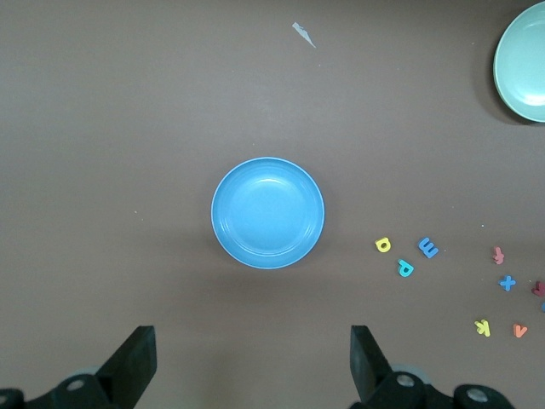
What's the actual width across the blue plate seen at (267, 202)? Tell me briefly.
19.7 centimeters, roughly.

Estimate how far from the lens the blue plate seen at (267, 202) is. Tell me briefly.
Maybe 59.6 centimeters.

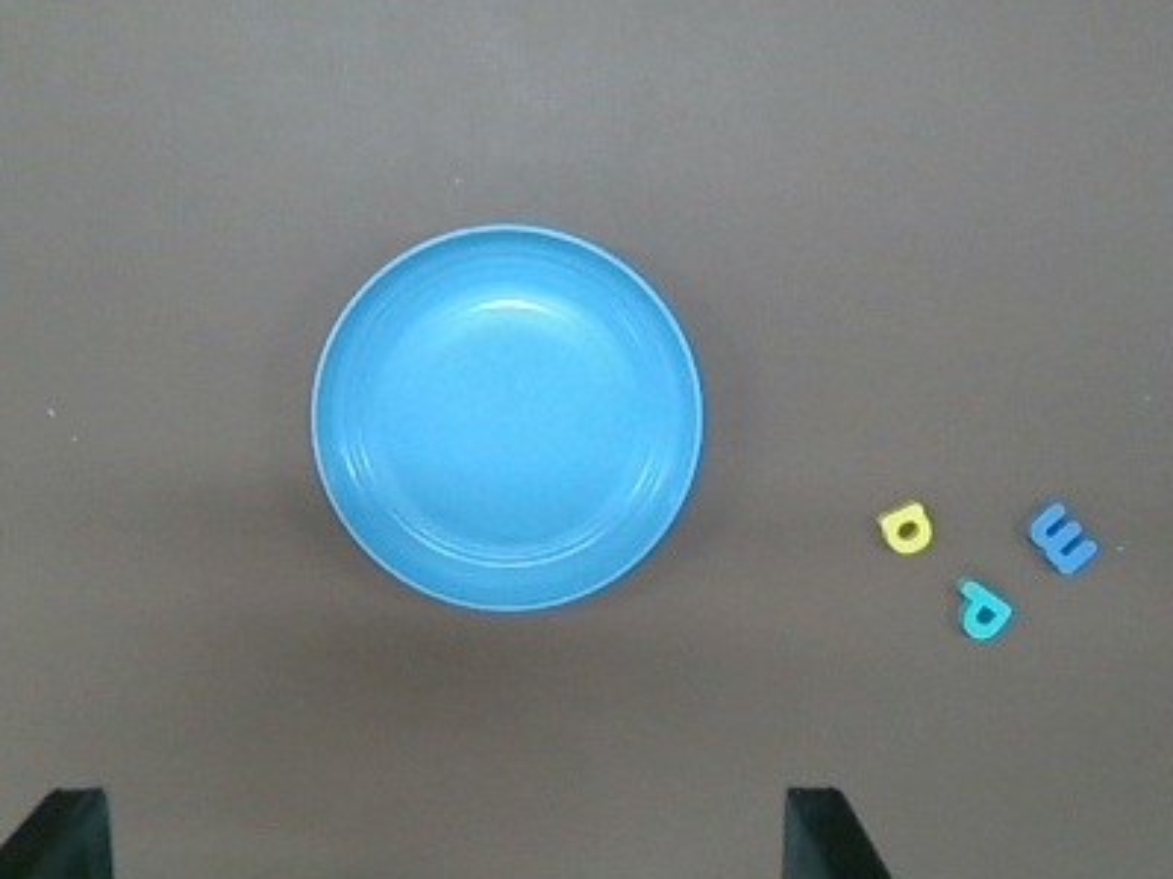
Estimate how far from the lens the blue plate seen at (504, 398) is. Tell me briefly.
Maybe 59.7 centimeters.

